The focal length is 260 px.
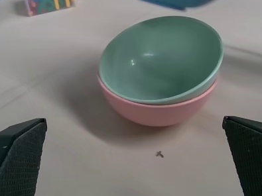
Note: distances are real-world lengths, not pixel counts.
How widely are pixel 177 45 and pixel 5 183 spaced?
286 millimetres

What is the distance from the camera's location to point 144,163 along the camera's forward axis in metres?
0.260

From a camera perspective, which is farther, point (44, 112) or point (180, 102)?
point (44, 112)

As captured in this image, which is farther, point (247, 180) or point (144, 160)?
point (144, 160)

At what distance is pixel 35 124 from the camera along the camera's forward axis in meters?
0.091

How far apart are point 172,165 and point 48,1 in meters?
0.512

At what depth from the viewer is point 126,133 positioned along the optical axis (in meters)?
0.294

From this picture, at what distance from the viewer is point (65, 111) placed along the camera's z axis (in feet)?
1.083

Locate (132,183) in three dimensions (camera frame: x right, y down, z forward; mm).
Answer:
(2, 80, 243)

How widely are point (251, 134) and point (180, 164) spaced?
7.05 inches

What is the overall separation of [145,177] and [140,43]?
0.166 meters

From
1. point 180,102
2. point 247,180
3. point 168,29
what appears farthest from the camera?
point 168,29

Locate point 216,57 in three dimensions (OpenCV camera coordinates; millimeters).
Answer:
(84, -40, 269)

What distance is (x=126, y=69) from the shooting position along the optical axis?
32.4cm

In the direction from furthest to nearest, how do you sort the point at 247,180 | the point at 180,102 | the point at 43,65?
the point at 43,65, the point at 180,102, the point at 247,180

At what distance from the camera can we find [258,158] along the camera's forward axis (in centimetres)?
8.1

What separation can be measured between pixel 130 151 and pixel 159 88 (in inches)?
3.57

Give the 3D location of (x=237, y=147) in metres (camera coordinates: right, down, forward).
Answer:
(0.038, 0.018, 0.096)

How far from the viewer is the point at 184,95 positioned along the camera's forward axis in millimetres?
238

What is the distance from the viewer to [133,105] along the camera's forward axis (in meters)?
0.251

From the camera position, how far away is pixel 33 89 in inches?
14.64
